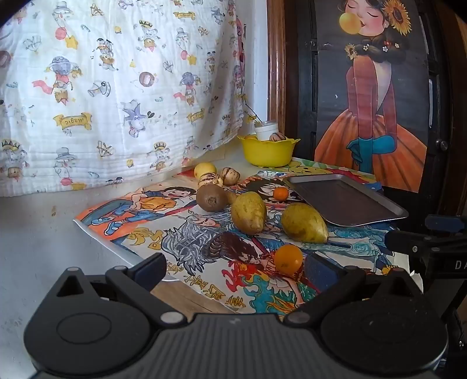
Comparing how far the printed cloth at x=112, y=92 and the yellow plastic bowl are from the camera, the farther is the yellow plastic bowl.
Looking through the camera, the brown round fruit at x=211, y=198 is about 36 centimetres away.
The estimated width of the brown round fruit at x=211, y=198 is 5 centimetres.
